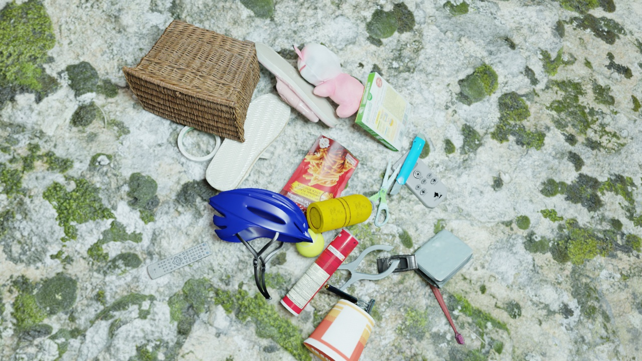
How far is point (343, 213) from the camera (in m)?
1.02
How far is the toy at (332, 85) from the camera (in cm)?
111.1
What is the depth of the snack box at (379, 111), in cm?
112.4
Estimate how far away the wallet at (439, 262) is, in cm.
110.3
